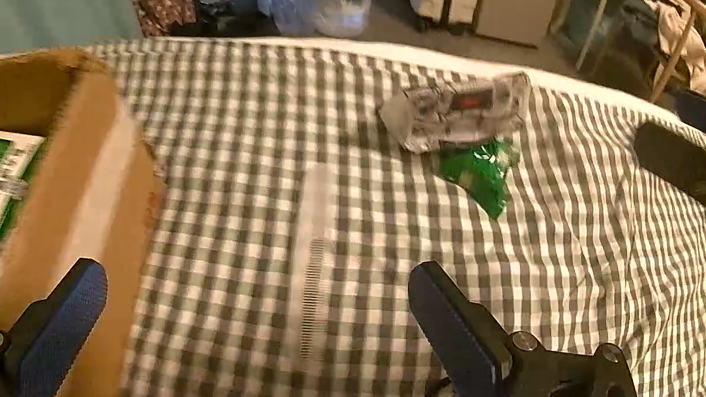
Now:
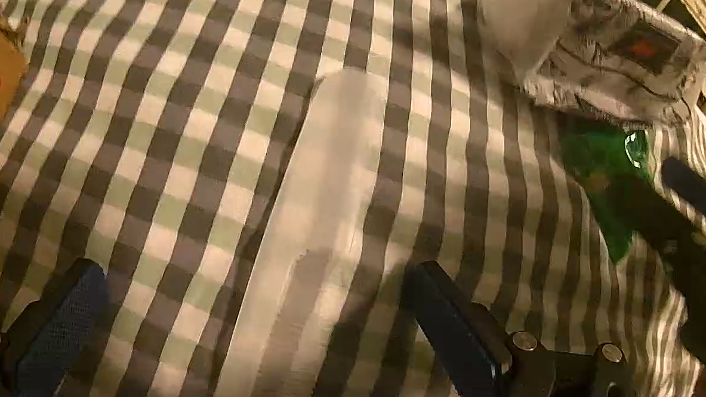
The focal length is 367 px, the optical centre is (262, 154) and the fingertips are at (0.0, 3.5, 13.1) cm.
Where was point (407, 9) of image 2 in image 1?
[344, 124]
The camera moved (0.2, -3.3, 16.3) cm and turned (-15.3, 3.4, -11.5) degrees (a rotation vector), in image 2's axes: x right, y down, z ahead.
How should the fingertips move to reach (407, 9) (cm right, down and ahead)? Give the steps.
Match in image 1: (344, 124)
Lens distortion: too large to triangulate
Estimated depth ~ 14.7 cm
Right of the camera ~ 6.6 cm
Down from the camera ~ -6.5 cm
From the fingertips = (right, down, depth) - fingertips = (6.6, -6.5, 14.7) - (0.0, 3.5, 13.1) = (6.6, -10.0, 1.6) cm
Between the fingers? no
